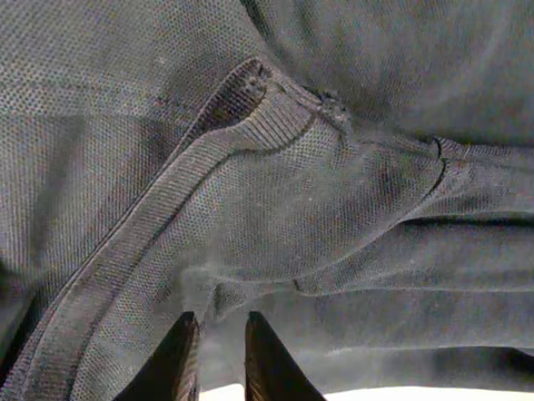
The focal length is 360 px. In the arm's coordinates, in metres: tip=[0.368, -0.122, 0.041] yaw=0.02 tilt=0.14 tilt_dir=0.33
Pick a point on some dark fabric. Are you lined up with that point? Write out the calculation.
Dark fabric: at (327, 215)
Spot straight below the gripper: (212, 271)
Gap right in the picture ≈ 0.039 m
Gap up in the picture ≈ 0.016 m
Picture right, in the arm's axes = (cos(yaw), sin(yaw)) = (cos(0.02), sin(0.02)) = (1.000, 0.020)
Picture up, in the arm's axes = (-sin(yaw), cos(yaw)) = (-0.020, 1.000)
Move = gap right · picture right + gap up · picture up = 0.039 · (1.000, 0.020) + 0.016 · (-0.020, 1.000) = (0.039, 0.017) m
Target = tip + move = (0.368, -0.122) + (0.039, 0.017) = (0.407, -0.105) m
Length of the move = √(0.039² + 0.017²) = 0.043 m
Lined up (within 0.02 m)? 0.043 ≥ 0.02, so no
